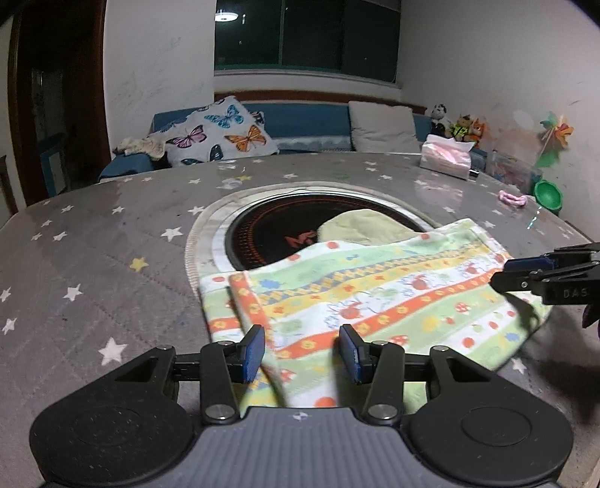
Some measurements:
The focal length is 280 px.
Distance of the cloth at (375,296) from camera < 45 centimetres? yep
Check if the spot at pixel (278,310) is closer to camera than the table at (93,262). yep
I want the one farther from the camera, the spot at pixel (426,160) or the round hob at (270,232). the spot at pixel (426,160)
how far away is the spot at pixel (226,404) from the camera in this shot 6.3 centimetres
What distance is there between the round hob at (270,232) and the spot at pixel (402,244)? 14.4 centimetres
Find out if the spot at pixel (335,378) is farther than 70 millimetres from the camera yep
